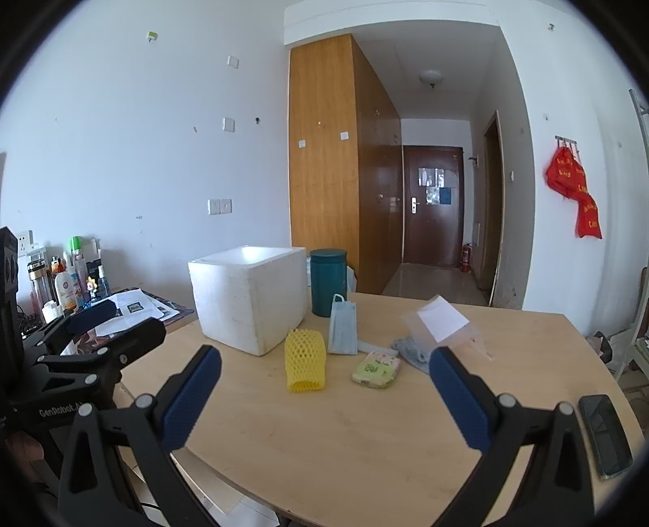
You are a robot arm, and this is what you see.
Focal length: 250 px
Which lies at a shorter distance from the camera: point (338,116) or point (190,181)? point (190,181)
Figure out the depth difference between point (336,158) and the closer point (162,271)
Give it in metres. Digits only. 0.69
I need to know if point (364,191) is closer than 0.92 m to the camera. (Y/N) N
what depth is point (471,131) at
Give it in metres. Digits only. 2.90
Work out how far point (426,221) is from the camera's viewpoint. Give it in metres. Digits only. 3.75
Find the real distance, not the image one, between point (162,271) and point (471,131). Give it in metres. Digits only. 4.25
